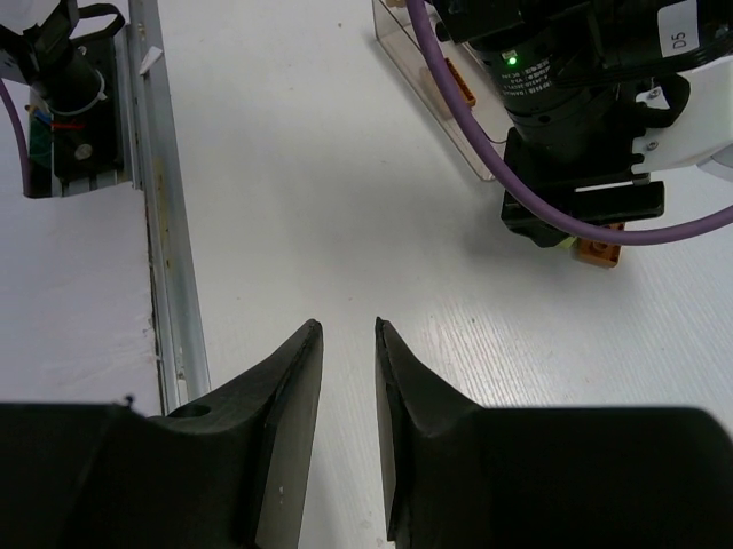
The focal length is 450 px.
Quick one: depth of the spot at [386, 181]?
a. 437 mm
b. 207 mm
a.
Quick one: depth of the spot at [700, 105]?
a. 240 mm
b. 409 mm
a.
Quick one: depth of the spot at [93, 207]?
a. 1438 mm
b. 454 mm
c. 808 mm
b.
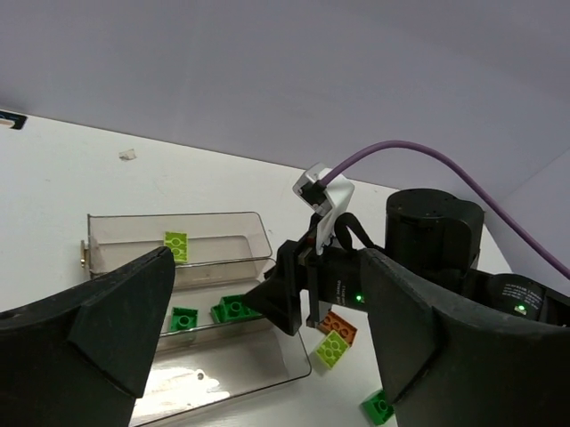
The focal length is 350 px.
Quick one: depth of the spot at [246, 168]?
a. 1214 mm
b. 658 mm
b.
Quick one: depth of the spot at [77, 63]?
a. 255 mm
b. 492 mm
b.
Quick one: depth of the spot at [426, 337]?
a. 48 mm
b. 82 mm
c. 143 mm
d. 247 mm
b.
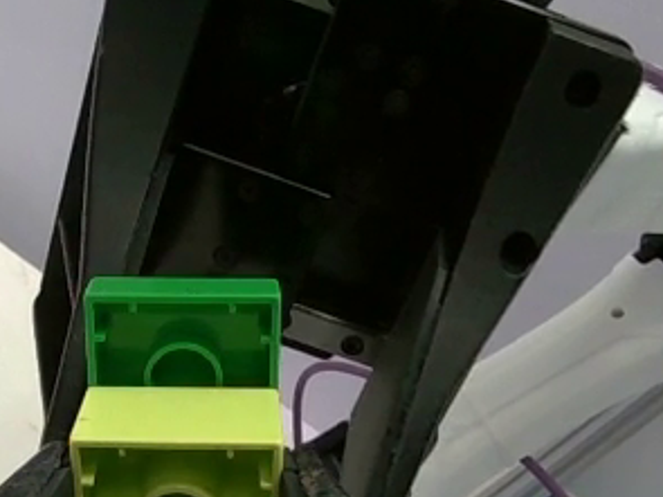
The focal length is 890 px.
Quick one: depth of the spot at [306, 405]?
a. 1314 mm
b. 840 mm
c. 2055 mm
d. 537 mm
b.
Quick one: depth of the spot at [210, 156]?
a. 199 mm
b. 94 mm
a.
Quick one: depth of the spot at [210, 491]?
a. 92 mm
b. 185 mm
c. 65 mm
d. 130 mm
d.
